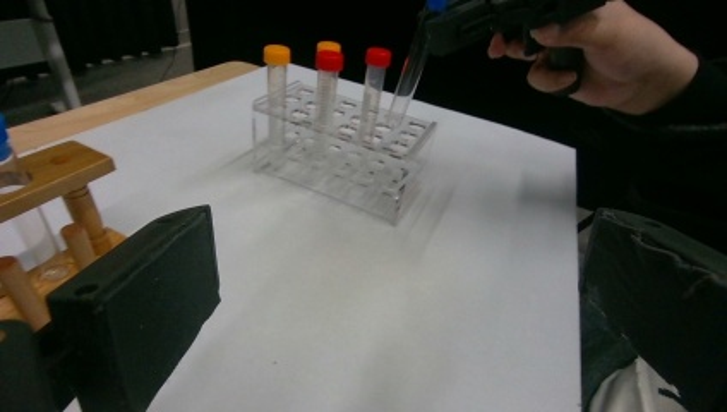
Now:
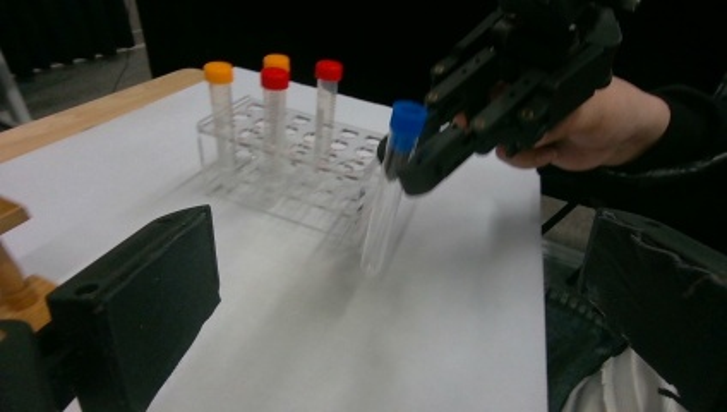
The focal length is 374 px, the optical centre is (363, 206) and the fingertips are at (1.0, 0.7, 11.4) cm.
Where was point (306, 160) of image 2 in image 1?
[351, 141]
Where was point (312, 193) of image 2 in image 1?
[356, 172]
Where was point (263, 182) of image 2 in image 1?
[310, 161]
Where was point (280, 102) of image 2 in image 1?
[329, 87]
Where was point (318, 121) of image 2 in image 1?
[364, 105]
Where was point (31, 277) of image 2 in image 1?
[107, 228]
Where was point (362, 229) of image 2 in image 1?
[403, 207]
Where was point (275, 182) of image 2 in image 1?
[321, 161]
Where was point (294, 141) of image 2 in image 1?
[341, 123]
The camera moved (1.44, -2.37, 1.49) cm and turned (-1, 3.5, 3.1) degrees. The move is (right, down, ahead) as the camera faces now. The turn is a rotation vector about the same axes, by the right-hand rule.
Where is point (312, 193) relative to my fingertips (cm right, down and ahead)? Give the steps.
Match in image 1: (356, 172)
Lens distortion: small
Corrected for the turn = (356, 172) rotated by (1, -3.5, -3.1) degrees = (331, 166)
Shift in y = 166 - 193 = -27 px
Pixels from centre = 166 - 206 = -40 px
Depth = (focal length * move down - pixels from centre * move ahead) / shift = (374 * (-2.37) - (-40) * 1.49) / (-27) = (-886.38 - (-59.6)) / (-27) = -826.78 / (-27) = 30.6 cm
Right of the camera = (x - centre x) * depth / focal length = (312 - 363) * 30.6 / 374 = -4.2 cm
Down from the camera = (y - centre y) * depth / focal length = (193 - 206) * 30.6 / 374 = -1.1 cm
From the fingertips = (right, down, depth) - fingertips = (-4.2, -1.1, 30.6) - (1.0, 0.7, 11.4) = (-5.2, -1.8, 19.2) cm
If I closed now, would that point be between the fingertips? no
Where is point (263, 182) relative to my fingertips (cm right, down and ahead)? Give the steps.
Match in image 1: (310, 161)
Lens distortion: small
Corrected for the turn = (310, 161) rotated by (1, -3.5, -3.1) degrees = (284, 157)
Shift in y = 157 - 182 = -25 px
Pixels from centre = 157 - 206 = -49 px
Depth = (focal length * move down - pixels from centre * move ahead) / shift = (374 * (-2.37) - (-49) * 1.49) / (-25) = (-886.38 - (-73.01)) / (-25) = -813.37 / (-25) = 32.5 cm
Right of the camera = (x - centre x) * depth / focal length = (263 - 363) * 32.5 / 374 = -8.7 cm
Down from the camera = (y - centre y) * depth / focal length = (182 - 206) * 32.5 / 374 = -2.1 cm
From the fingertips = (right, down, depth) - fingertips = (-8.7, -2.1, 32.5) - (1.0, 0.7, 11.4) = (-9.7, -2.8, 21.1) cm
If I closed now, would that point be between the fingertips? no
